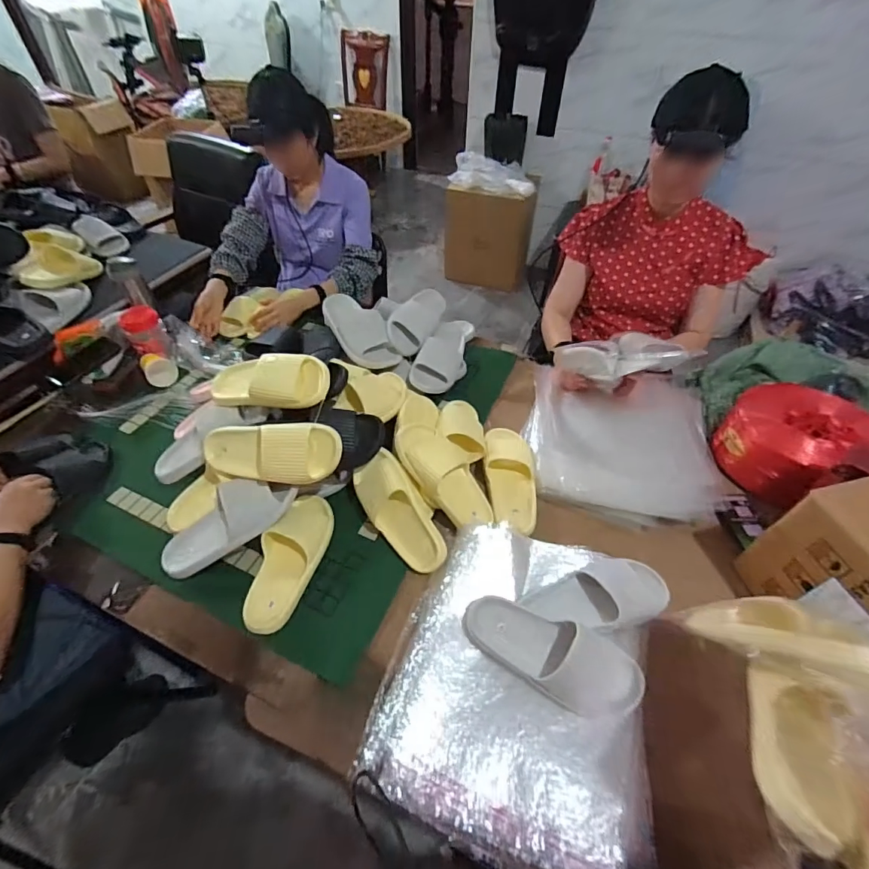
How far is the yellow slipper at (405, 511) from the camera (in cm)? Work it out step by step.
Edges: (366, 465), (438, 569)
Real span parallel to the image plane ≈ 23.7 cm
Span in pixels = √((438 − 366)² + (569 − 465)²) = 126 px
Focal length ≈ 440 px
Distance = focal length × real span / span in pixels = 440 × 23.7 / 126 = 82.8 cm
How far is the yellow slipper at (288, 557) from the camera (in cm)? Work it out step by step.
Edges: (319, 496), (248, 631)
Real span parallel to the image plane ≈ 27.1 cm
Span in pixels = √((319 − 248)² + (631 − 496)²) = 153 px
Distance = focal length × real span / span in pixels = 440 × 27.1 / 153 = 77.9 cm
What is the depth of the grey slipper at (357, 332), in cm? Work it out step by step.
Edges: (335, 293), (385, 370)
Real span parallel to the image plane ≈ 22.6 cm
Span in pixels = √((385 − 335)² + (370 − 293)²) = 92 px
Distance = focal length × real span / span in pixels = 440 × 22.6 / 92 = 108.1 cm
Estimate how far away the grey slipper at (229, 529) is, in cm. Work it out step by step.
Edges: (172, 578), (267, 484)
Real span parallel to the image plane ≈ 23.2 cm
Span in pixels = √((267 − 172)² + (578 − 484)²) = 134 px
Distance = focal length × real span / span in pixels = 440 × 23.2 / 134 = 76.2 cm
